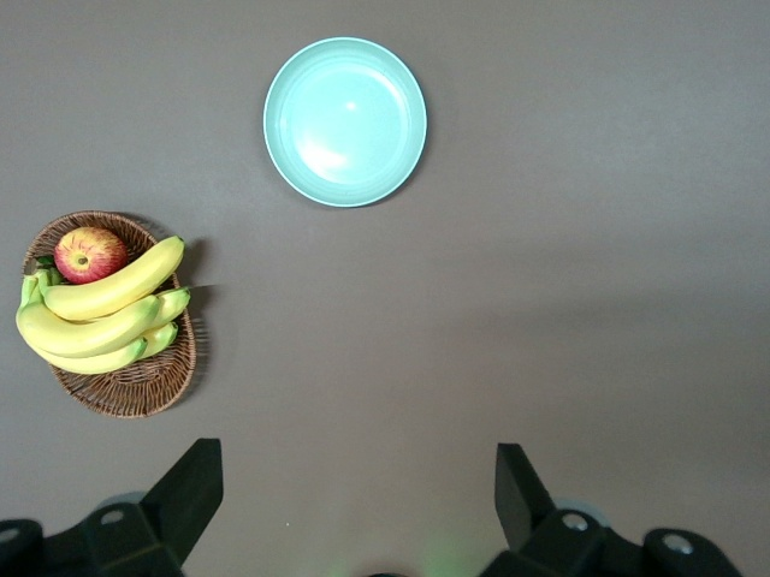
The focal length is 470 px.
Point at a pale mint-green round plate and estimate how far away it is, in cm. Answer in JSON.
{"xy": [345, 117], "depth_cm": 58.1}
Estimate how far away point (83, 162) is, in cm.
59.9
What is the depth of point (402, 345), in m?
0.64
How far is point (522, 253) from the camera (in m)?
0.61
